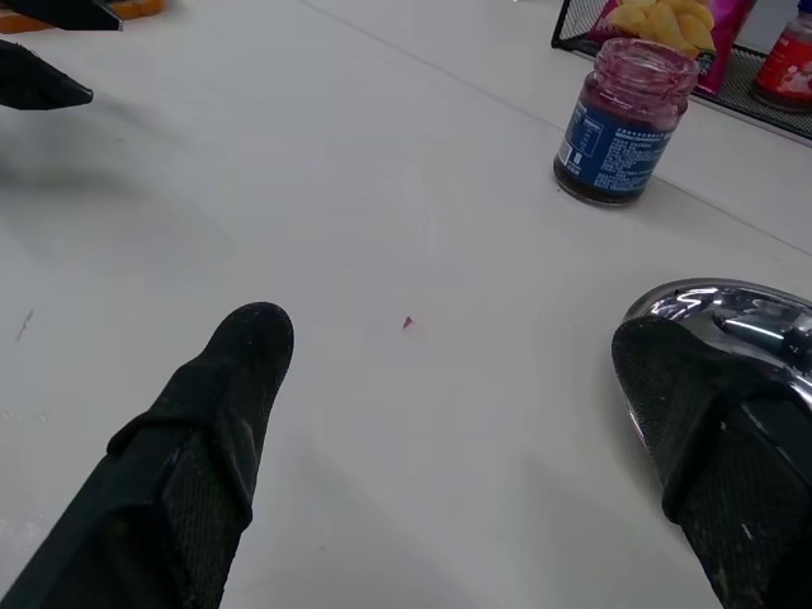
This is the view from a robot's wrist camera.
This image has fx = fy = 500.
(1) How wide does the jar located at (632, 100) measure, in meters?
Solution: 0.054
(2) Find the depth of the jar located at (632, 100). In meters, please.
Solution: 0.253
